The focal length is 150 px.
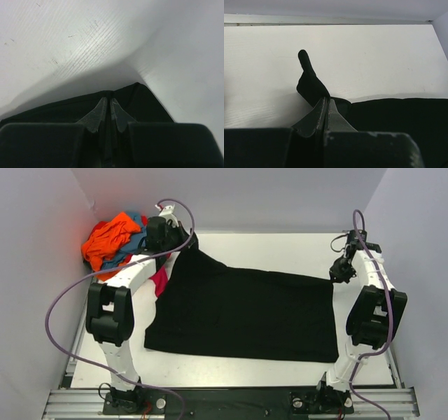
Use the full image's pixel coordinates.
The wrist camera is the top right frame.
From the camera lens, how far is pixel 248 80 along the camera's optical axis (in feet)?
0.91

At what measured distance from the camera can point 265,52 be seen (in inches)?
12.13

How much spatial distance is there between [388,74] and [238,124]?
39.9 cm

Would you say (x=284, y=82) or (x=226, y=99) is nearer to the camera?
(x=226, y=99)

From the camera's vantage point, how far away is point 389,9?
1.571 ft

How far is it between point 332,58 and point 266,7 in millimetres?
183

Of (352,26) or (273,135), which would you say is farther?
(352,26)

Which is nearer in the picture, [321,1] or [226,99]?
[226,99]

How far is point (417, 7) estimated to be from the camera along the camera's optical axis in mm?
516

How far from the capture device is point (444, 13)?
2.138 ft

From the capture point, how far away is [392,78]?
18.24 inches

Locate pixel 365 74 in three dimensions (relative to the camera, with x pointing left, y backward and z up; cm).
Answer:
(-8.1, -41.7, 2.6)

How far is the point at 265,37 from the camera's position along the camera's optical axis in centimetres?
31.6

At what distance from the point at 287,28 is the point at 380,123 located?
0.33 meters

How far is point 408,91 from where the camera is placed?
0.48 meters

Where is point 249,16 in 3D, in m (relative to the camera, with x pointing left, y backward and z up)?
(0.185, -0.318, 0.144)

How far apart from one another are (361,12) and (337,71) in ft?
0.70
